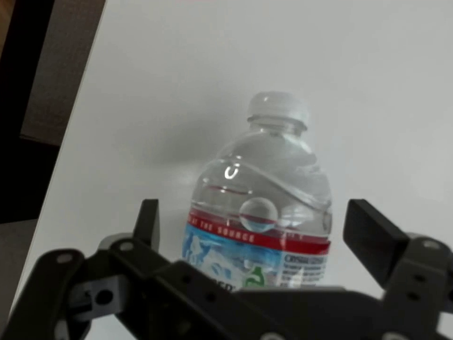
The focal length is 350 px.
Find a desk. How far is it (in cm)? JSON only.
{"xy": [413, 118], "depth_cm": 18.2}
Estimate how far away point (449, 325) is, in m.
0.174
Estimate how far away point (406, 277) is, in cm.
9.2
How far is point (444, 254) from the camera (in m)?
0.111
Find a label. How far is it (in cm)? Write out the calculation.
Location: (233, 253)
Endpoints: (183, 243), (322, 274)
Apparent span = sqrt((322 - 183)^2 + (274 - 243)^2) = 142 px
True span: about 6.0 cm
Distance from the camera = focal length * true span / apparent span = 350 * 6.0 / 142 = 14.8 cm
